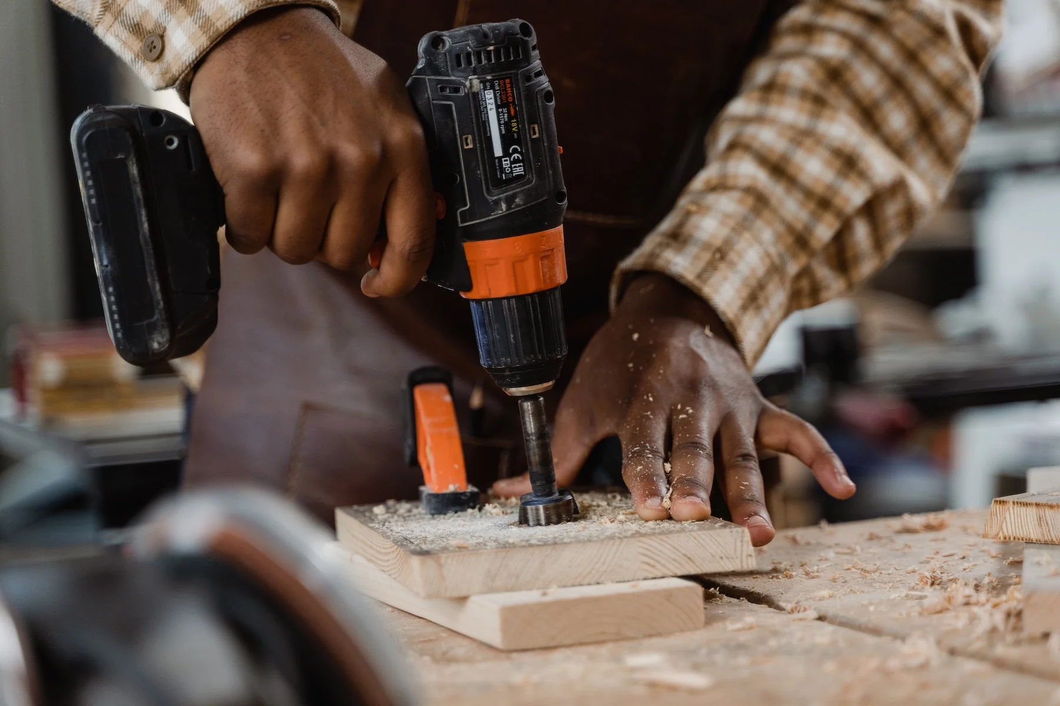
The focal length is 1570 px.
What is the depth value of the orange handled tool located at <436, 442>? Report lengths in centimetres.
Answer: 74.2
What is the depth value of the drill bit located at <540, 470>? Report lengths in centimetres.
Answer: 67.7
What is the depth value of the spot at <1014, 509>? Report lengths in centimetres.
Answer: 64.8
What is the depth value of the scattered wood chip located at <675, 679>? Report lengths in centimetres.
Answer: 52.2
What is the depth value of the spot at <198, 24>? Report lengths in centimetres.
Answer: 64.3
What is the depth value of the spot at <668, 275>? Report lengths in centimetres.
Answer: 80.8
